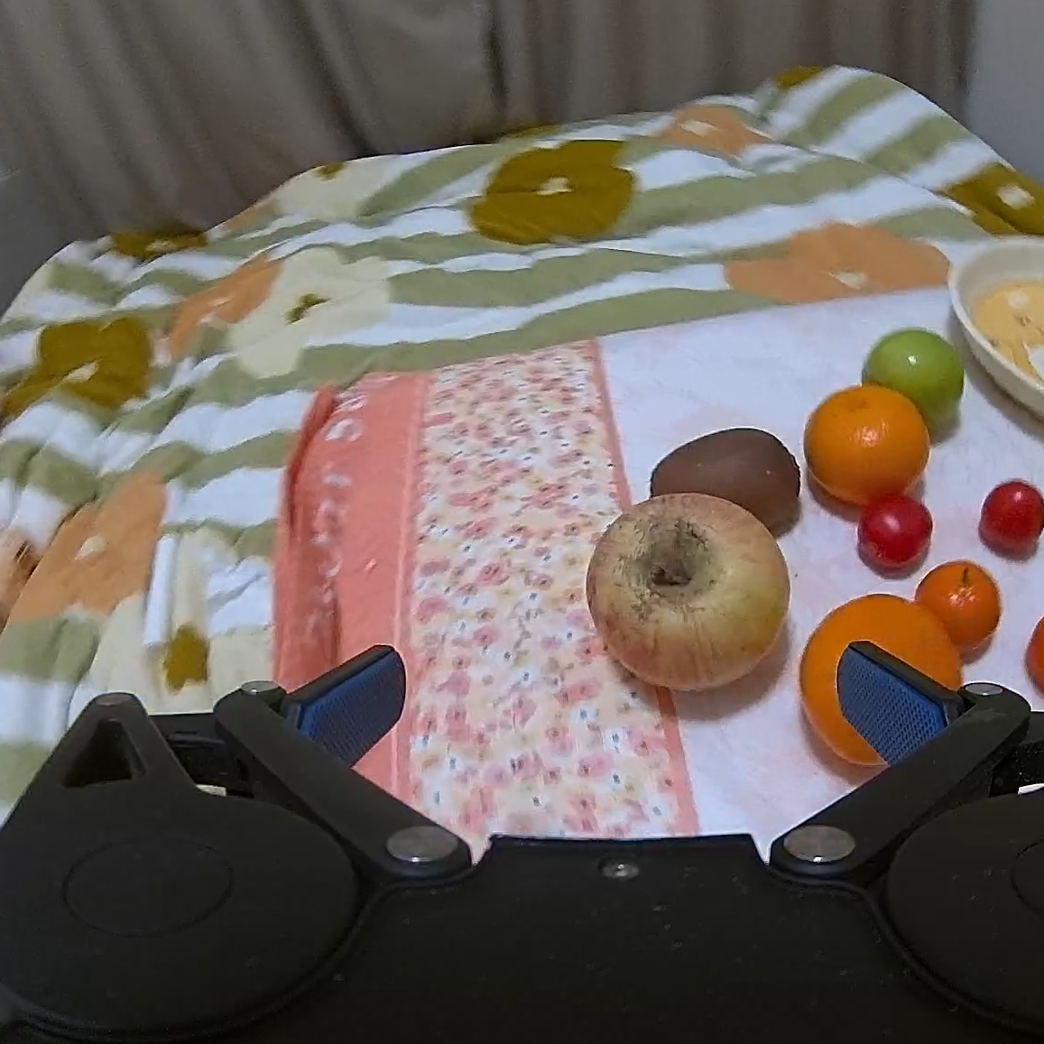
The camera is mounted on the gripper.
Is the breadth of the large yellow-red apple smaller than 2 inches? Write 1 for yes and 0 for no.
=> 0
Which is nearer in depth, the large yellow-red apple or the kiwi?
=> the large yellow-red apple
